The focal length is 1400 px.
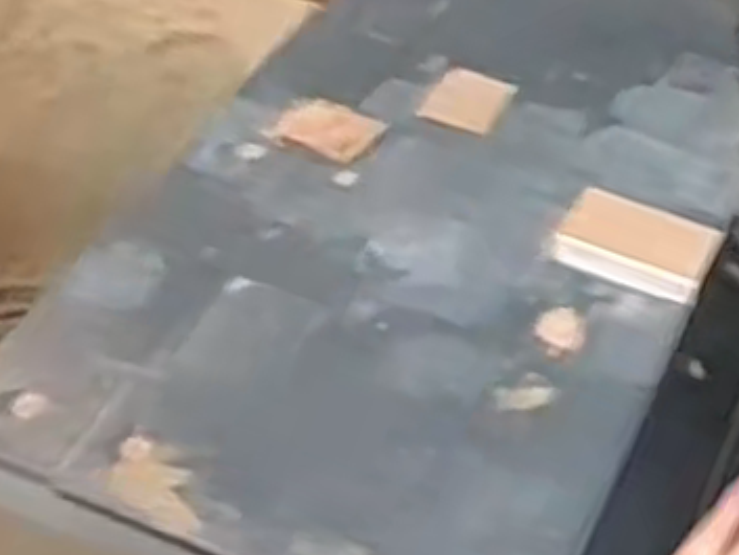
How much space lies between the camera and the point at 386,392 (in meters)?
0.603

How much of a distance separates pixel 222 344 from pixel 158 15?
1397 millimetres

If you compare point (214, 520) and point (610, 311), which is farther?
point (610, 311)

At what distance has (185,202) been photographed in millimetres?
689

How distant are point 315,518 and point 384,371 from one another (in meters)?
0.080

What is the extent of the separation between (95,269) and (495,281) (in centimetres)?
18.1

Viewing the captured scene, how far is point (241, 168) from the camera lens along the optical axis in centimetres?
69.8

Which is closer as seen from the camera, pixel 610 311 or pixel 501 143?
pixel 610 311

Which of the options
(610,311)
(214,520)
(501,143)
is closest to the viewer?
(214,520)

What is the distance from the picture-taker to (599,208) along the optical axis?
0.650m

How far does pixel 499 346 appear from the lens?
2.034 feet

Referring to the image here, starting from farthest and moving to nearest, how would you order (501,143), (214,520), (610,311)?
1. (501,143)
2. (610,311)
3. (214,520)

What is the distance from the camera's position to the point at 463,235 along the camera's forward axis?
2.178ft

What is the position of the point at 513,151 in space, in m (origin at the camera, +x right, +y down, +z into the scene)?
(0.073, -0.063, 0.698)

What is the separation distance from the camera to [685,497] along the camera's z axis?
0.552m

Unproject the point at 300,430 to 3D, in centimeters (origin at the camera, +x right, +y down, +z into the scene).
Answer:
(-2.8, 6.4, 59.1)

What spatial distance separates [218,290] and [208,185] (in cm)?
7.4

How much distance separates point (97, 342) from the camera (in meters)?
0.622

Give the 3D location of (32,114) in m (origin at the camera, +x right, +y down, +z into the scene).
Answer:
(-0.411, -0.201, 1.814)

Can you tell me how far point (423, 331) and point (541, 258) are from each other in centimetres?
6.9

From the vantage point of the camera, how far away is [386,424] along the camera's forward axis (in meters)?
0.592

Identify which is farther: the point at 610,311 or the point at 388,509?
the point at 610,311

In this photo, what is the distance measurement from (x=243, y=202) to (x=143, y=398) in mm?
120
